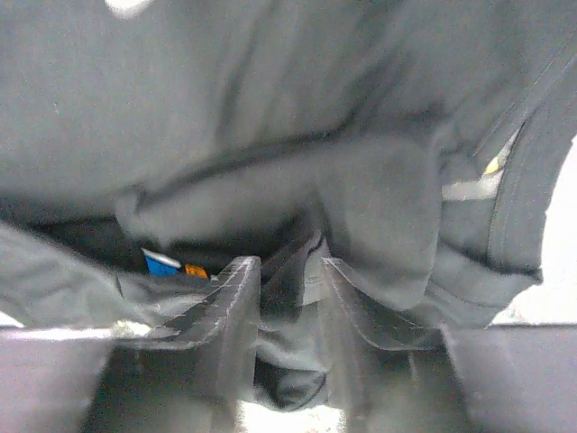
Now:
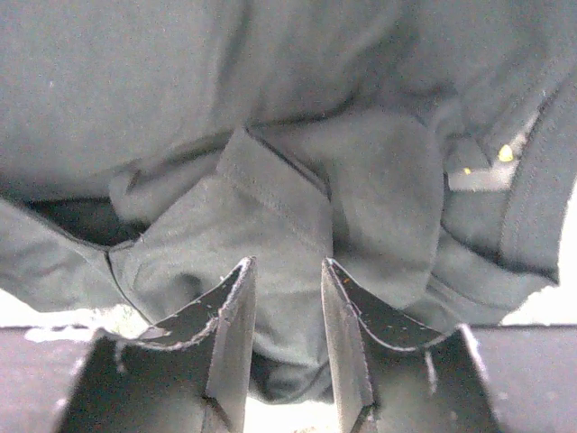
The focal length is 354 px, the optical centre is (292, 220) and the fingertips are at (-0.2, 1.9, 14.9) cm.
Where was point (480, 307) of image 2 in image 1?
[472, 307]
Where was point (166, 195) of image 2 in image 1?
[173, 214]
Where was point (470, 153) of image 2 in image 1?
[461, 167]
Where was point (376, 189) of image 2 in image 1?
[378, 205]
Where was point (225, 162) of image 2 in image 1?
[231, 182]
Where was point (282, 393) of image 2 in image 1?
[292, 400]
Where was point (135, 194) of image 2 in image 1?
[142, 213]
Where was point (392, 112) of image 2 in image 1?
[391, 131]
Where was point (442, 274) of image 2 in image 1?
[437, 278]
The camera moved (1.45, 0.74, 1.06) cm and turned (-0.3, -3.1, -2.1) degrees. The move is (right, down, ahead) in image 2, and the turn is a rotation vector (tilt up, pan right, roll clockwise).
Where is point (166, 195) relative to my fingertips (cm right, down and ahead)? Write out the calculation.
Match in image 1: (173, 214)
Lens distortion: small
Corrected for the turn = (173, 214) rotated by (0.3, 3.1, 2.1) degrees = (194, 208)
Shift in x = 194 - 166 = 28 px
Pixels from centre = 194 - 292 = -98 px
Depth = (focal length · move right - pixels from centre · move ahead) / shift = (354 · 1.45 - (-98) · 1.06) / 28 = (513.3 - (-103.88)) / 28 = 617.18 / 28 = 22.0 cm
Right of the camera = (x - centre x) · depth / focal length = (166 - 292) · 22.0 / 354 = -7.8 cm
Down from the camera = (y - centre y) · depth / focal length = (195 - 220) · 22.0 / 354 = -1.6 cm
Offset = (right, down, depth) - fingertips = (-7.8, -1.6, 22.0) - (-0.2, 1.9, 14.9) = (-7.6, -3.5, 7.1) cm
Between the fingers? no
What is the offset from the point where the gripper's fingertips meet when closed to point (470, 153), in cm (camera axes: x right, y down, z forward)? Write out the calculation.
Match in image 1: (461, 167)
Lens distortion: small
Corrected for the turn = (461, 167) rotated by (0.3, 3.1, 2.1) degrees = (487, 170)
Shift in x = 487 - 470 = 17 px
Pixels from centre = 487 - 292 = 195 px
Depth = (focal length · move right - pixels from centre · move ahead) / shift = (354 · 1.45 - 195 · 1.06) / 17 = (513.3 - 206.7) / 17 = 306.6 / 17 = 18.0 cm
Right of the camera = (x - centre x) · depth / focal length = (470 - 292) · 18.0 / 354 = 9.1 cm
Down from the camera = (y - centre y) · depth / focal length = (153 - 220) · 18.0 / 354 = -3.4 cm
Offset = (right, down, depth) - fingertips = (9.1, -3.4, 18.0) - (-0.2, 1.9, 14.9) = (9.3, -5.3, 3.1) cm
Between the fingers? no
